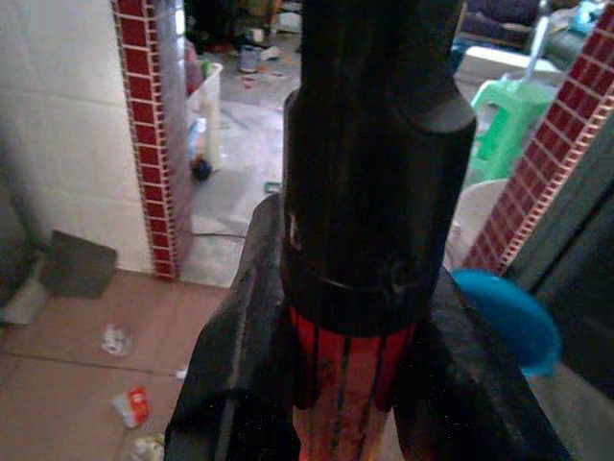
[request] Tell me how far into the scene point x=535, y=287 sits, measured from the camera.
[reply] 0.967 m
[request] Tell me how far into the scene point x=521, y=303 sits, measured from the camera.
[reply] 0.844 m
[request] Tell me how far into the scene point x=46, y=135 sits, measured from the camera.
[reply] 0.801 m
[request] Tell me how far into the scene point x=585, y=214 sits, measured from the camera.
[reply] 0.841 m
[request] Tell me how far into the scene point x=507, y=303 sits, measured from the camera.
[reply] 0.866 m
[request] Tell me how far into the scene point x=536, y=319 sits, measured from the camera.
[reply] 0.816 m
